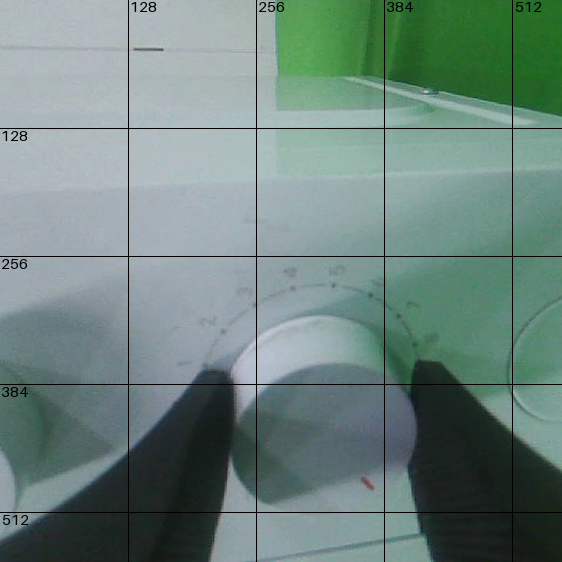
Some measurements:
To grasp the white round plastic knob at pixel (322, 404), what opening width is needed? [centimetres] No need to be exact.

3

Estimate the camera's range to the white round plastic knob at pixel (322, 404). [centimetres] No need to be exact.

11

